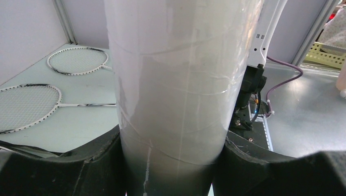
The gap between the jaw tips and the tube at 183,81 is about 9.4 centimeters.
